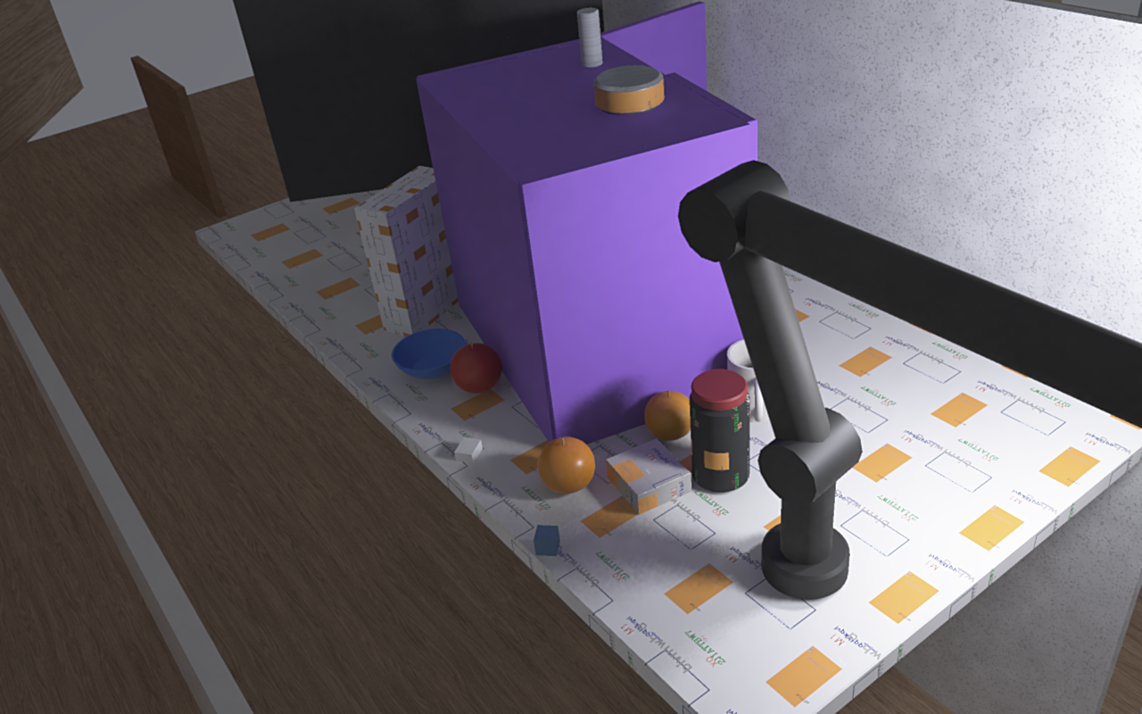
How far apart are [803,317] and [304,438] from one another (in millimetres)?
1664

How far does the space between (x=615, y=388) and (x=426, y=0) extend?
74.9 centimetres

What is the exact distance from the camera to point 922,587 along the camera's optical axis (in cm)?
104.3

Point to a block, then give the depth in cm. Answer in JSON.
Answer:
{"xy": [468, 450], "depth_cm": 128.1}

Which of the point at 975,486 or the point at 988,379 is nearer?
the point at 975,486

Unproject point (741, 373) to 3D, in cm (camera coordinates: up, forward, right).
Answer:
(-2.1, 125.7, 21.6)

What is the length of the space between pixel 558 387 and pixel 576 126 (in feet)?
1.039

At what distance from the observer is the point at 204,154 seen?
382.6 centimetres

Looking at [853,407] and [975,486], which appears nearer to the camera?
[975,486]

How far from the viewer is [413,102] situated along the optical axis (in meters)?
1.678

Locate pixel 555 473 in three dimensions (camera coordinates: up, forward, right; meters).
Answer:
(-0.138, 1.179, -0.019)

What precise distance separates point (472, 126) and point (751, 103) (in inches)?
23.02

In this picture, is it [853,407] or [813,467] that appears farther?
[853,407]

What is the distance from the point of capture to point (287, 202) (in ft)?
6.607

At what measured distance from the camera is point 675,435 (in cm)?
125.3

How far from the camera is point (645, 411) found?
4.165 ft

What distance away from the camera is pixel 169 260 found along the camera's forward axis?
12.152 feet

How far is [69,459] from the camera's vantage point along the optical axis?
2.751 metres
